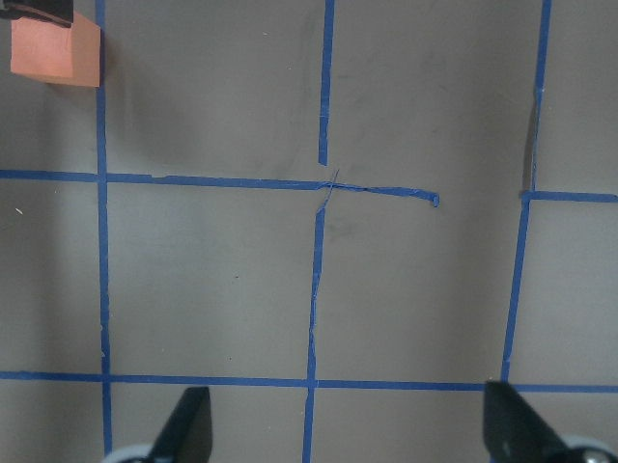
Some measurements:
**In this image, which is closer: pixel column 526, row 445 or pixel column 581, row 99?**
Looking at pixel column 526, row 445 and pixel column 581, row 99, the camera sits closer to pixel column 526, row 445.

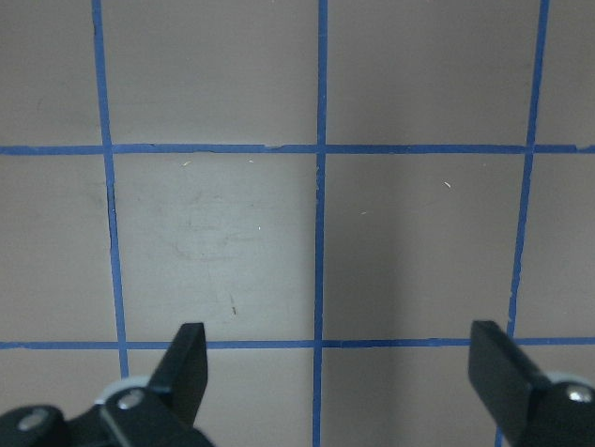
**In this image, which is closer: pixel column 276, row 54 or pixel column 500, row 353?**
Looking at pixel column 276, row 54 and pixel column 500, row 353, the camera sits closer to pixel column 500, row 353.

